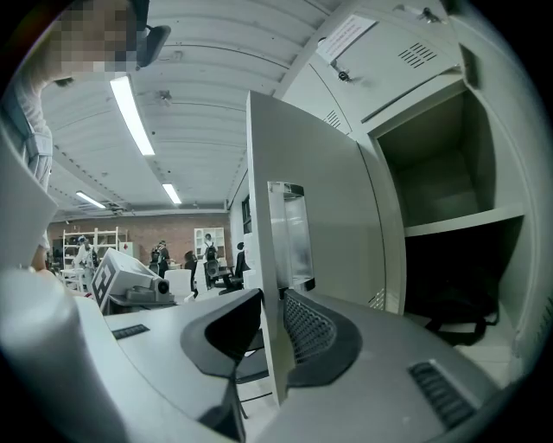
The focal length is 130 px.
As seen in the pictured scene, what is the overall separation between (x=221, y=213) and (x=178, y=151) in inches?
110.19

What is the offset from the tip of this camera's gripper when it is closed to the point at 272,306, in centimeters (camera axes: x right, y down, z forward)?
(0.5, 2.0, 0.0)

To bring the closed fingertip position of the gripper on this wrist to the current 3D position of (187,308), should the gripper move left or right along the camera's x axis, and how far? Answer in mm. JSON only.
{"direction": "left", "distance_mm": 45}

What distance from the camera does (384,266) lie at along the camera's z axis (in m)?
0.198

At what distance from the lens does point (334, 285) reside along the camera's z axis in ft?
0.443

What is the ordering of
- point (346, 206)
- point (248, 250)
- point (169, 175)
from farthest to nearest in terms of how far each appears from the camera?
point (169, 175) > point (248, 250) > point (346, 206)

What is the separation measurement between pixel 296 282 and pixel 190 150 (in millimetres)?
2743

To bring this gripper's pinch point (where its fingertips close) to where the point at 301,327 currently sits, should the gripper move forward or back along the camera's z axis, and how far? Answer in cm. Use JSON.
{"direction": "back", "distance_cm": 2.8}

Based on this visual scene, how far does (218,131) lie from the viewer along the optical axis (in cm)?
169.0

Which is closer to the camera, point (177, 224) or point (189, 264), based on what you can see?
point (189, 264)

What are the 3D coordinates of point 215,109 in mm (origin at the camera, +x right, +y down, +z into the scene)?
(-771, -1511, 1296)

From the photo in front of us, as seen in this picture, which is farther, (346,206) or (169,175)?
(169,175)

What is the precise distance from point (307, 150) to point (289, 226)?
0.309 feet

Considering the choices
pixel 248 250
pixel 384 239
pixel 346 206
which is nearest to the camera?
pixel 346 206

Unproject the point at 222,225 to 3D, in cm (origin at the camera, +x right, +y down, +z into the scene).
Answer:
(-184.3, 1.6, 445.6)

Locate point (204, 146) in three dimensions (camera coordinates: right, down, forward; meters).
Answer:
(-1.223, -1.365, 1.925)

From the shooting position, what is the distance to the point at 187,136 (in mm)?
1596

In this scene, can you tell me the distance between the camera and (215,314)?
0.061 m

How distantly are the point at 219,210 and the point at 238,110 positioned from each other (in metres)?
3.496

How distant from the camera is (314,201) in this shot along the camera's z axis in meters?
0.137

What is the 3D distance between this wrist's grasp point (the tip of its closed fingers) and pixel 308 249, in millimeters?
53

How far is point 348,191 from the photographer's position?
163 millimetres

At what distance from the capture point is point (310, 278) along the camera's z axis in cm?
12.5

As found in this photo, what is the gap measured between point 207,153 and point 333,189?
106.08 inches

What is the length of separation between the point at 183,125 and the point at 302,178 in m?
2.292

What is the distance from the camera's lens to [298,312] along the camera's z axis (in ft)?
0.274
